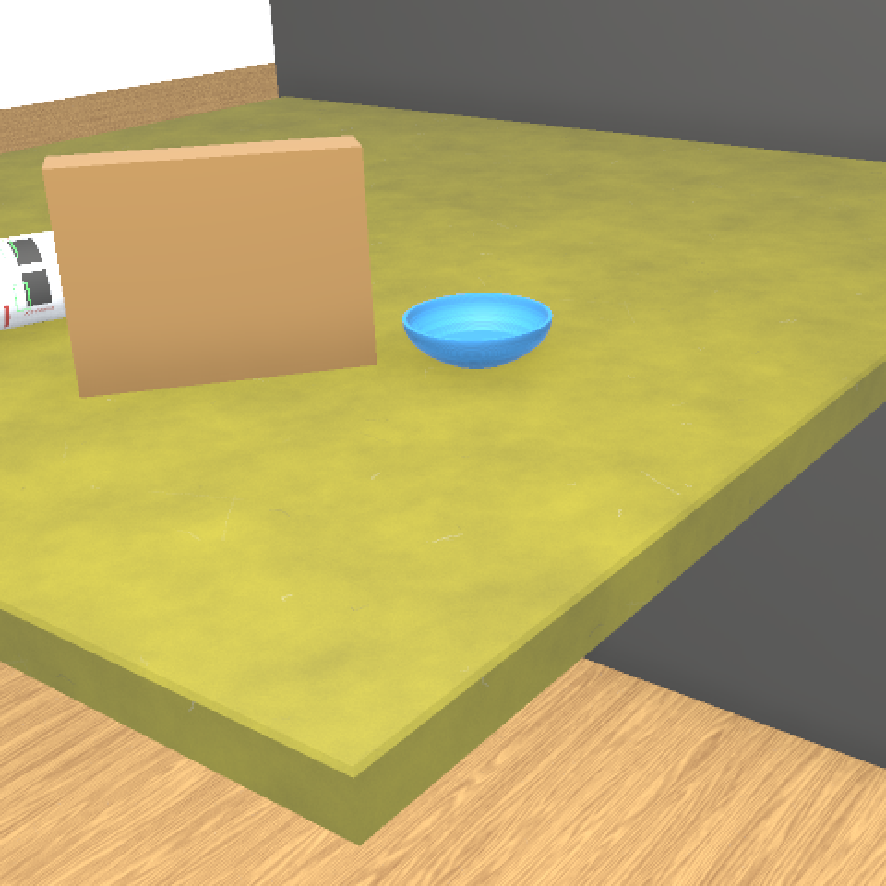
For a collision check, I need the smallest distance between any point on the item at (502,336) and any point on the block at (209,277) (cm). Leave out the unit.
1.5
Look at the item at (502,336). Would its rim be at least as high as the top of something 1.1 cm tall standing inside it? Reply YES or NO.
YES
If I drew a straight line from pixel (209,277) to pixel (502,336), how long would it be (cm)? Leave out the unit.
16.4
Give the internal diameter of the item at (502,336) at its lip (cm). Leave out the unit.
7.7
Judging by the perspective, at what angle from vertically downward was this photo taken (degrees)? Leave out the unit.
66
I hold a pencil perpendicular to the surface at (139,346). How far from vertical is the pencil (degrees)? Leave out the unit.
90
